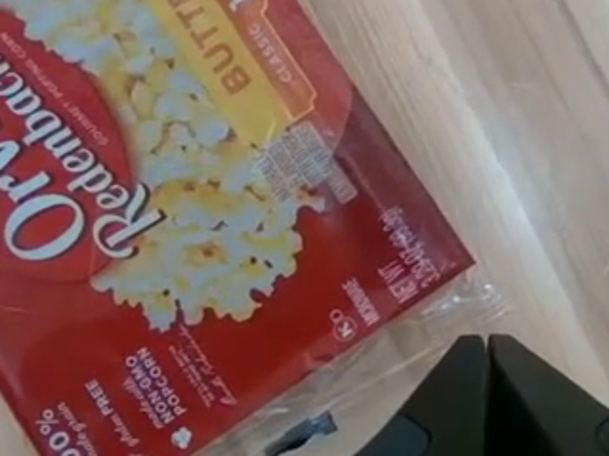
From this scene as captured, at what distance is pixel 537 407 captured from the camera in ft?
0.229

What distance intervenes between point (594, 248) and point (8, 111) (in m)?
0.140

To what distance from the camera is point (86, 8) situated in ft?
0.499

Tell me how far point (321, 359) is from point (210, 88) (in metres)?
0.065

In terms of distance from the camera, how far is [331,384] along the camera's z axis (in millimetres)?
146

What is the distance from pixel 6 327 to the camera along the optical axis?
0.145 metres

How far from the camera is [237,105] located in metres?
0.144

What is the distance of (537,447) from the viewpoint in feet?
0.214

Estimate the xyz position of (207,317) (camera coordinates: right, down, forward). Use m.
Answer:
(-0.020, 0.019, 0.138)

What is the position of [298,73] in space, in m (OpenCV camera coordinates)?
(-0.001, -0.035, 0.143)

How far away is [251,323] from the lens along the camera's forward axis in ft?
0.448

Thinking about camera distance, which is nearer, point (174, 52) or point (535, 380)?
point (535, 380)

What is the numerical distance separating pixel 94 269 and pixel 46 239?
13mm

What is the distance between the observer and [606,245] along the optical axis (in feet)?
0.477

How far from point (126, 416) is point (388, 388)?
0.189 ft

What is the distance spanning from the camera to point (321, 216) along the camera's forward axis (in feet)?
0.450

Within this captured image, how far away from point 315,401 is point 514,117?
8.8 centimetres

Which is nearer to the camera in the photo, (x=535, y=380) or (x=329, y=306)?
(x=535, y=380)

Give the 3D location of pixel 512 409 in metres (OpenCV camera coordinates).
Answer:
(0.027, 0.023, 0.075)

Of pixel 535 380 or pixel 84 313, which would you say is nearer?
pixel 535 380

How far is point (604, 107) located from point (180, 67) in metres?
0.105
